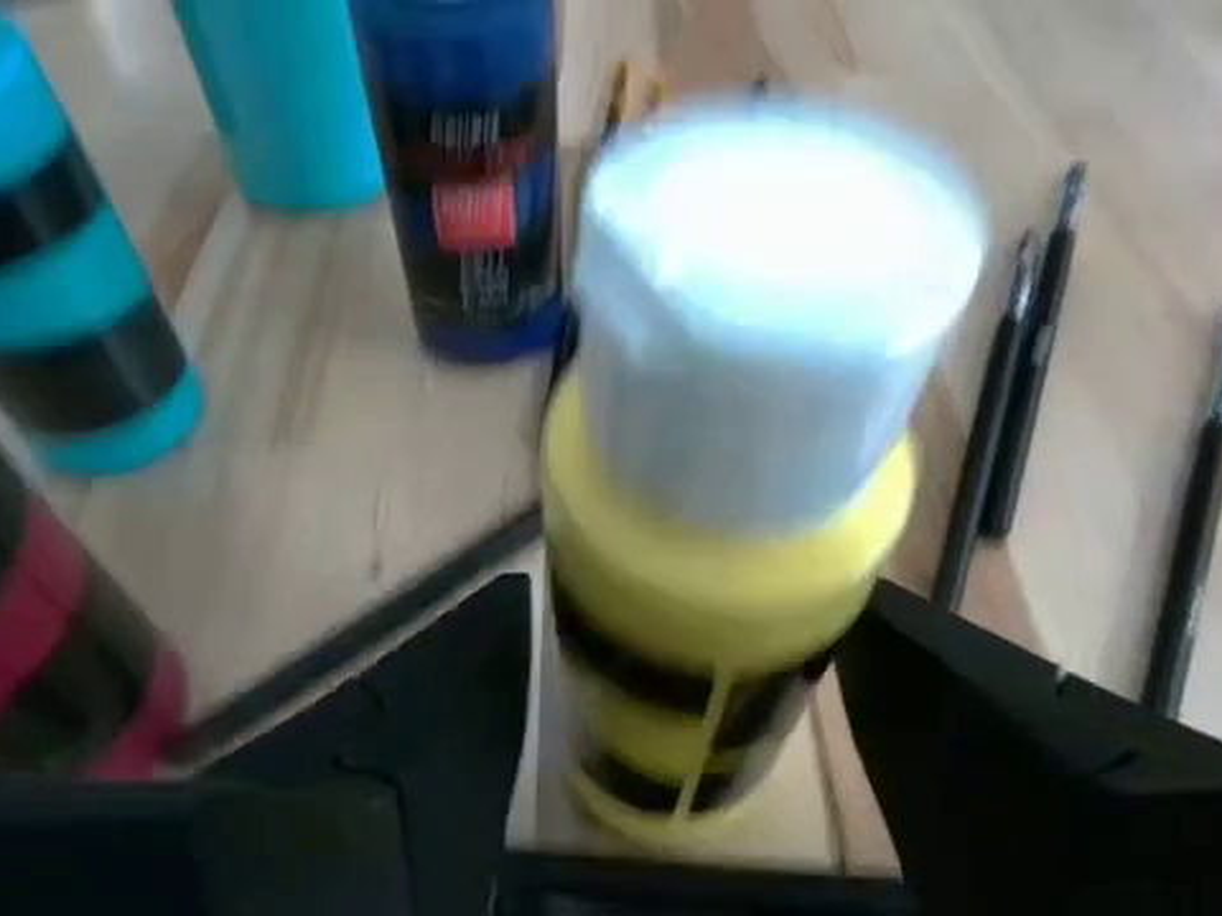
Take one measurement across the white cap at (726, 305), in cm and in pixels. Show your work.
Physical size: about 2.4 cm
Edges: (576, 268), (932, 357)
Size in the image = sqrt((932 - 576)^2 + (357 - 268)^2) = 367 px
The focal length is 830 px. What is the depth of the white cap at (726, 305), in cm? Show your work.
Distance = focal length * physical size / size in the image = 830 * 2.4 / 367 = 5.4 cm
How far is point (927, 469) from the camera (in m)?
0.170
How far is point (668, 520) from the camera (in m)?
0.065
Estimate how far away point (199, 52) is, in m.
0.186
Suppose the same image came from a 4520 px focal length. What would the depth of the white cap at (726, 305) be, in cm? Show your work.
Distance = focal length * physical size / size in the image = 4520 * 2.4 / 367 = 29.6 cm
